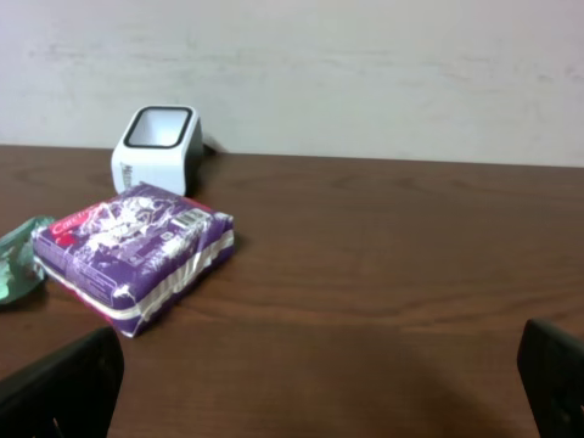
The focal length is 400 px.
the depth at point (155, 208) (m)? 0.353
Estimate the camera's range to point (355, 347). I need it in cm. 29.7
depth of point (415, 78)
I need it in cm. 53.4
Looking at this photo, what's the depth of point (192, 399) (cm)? 26.5
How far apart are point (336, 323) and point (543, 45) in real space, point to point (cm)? 46.5
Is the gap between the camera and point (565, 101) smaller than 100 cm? Yes.
